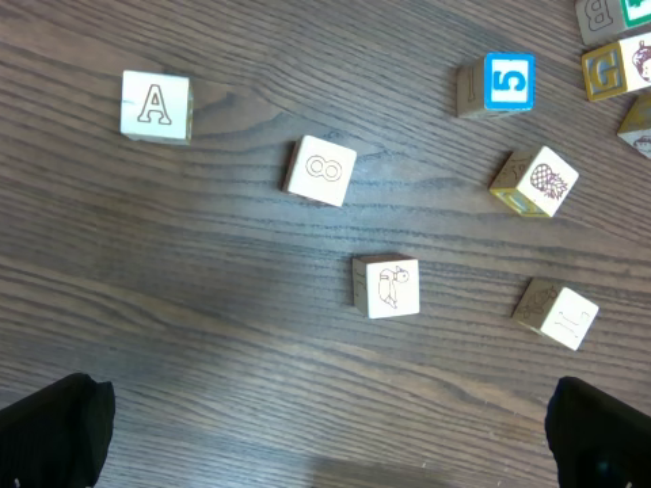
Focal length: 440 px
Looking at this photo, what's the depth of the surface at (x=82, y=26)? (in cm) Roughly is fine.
Roughly 22 cm

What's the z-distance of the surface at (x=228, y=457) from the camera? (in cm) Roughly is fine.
Roughly 26 cm

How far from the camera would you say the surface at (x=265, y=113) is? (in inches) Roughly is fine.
Roughly 10 in

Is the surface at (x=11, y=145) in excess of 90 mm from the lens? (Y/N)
Y

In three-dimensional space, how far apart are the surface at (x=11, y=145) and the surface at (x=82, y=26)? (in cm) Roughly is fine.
Roughly 7 cm

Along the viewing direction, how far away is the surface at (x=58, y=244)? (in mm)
Roughly 231 mm

